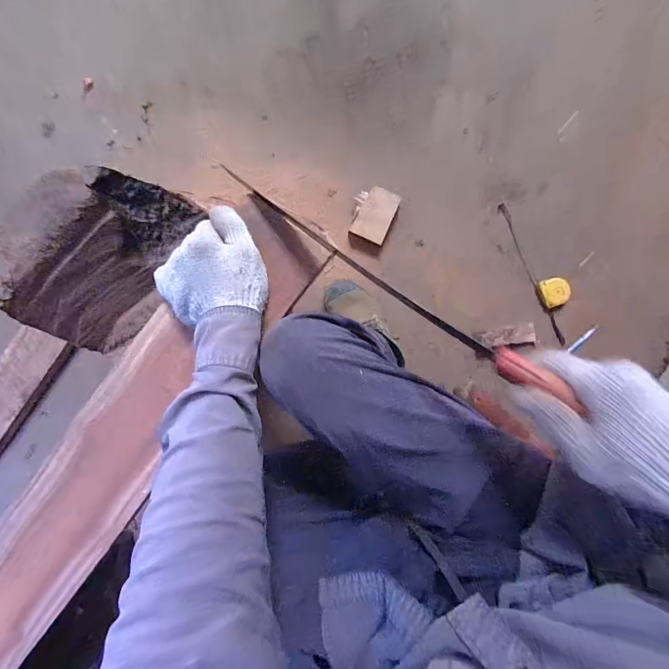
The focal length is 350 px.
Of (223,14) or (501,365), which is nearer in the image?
(501,365)

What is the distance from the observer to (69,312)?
484 millimetres

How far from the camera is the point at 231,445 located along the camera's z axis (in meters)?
0.31

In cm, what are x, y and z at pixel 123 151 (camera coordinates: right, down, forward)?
(-47.8, -41.5, 76.6)

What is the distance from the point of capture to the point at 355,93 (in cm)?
76.3

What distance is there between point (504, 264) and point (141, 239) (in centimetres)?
72.8

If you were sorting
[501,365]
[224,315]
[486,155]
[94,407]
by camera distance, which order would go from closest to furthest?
[501,365] → [224,315] → [94,407] → [486,155]

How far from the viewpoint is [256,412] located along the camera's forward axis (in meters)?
0.35

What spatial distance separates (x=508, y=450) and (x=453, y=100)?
2.384 feet

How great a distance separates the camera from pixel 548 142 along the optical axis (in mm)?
766

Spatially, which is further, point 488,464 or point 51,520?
point 51,520

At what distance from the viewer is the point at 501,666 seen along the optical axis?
25.3 cm

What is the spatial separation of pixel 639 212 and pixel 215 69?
101.0cm

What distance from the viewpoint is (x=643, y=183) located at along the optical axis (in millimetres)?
753

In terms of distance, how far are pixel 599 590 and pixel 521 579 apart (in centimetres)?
5.9

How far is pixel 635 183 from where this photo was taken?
0.76 metres

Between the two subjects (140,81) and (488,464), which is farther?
(140,81)

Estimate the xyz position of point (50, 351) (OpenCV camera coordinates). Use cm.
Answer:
(-67.5, 3.9, 82.2)

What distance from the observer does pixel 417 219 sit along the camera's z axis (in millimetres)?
770

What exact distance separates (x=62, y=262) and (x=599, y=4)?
1.12 metres

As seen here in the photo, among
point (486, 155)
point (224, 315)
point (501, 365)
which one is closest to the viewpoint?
point (501, 365)

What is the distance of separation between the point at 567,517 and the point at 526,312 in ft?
1.86

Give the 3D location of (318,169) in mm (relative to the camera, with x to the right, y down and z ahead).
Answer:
(-37, -382, 789)
